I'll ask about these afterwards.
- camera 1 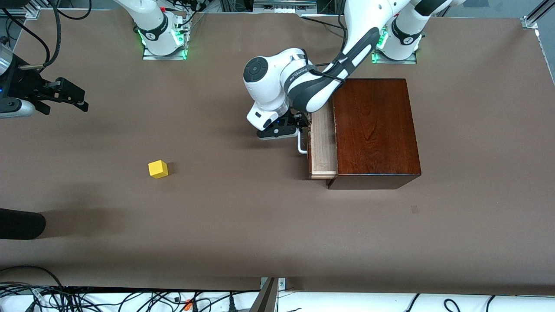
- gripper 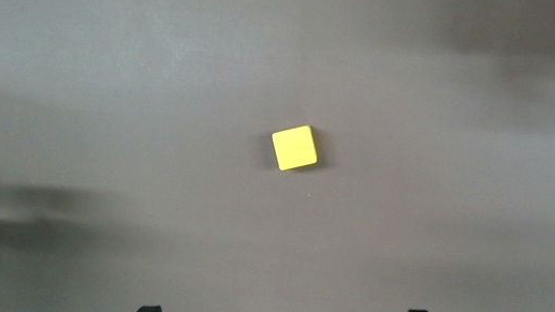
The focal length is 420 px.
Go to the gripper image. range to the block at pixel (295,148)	537 millimeters
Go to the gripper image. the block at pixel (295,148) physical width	55 millimeters
